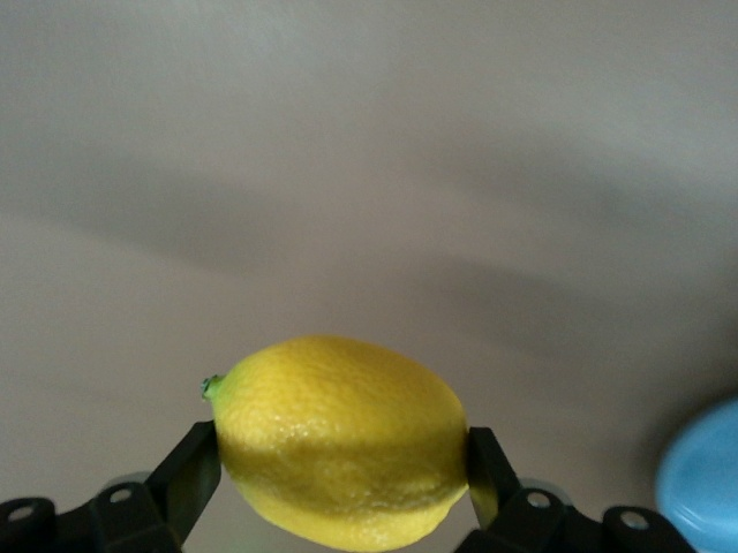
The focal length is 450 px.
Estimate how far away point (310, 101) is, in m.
0.308
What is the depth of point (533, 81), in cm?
29.6
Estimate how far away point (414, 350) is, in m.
0.379
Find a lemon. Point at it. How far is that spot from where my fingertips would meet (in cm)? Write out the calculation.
Where the fingertips would meet: pixel (344, 450), depth ≈ 16.4 cm
Lemon: pixel (341, 437), depth ≈ 12.3 cm
Forward = object depth - fingertip depth = 12.3 - 16.4 = -4.1 cm
Right of the fingertips ≈ 0.2 cm
Down from the fingertips ≈ -1.9 cm
Straight-line distance = √(forward² + right² + down²) = √((-4.1)² + 0.2² + (-1.9)²) = 4.5 cm
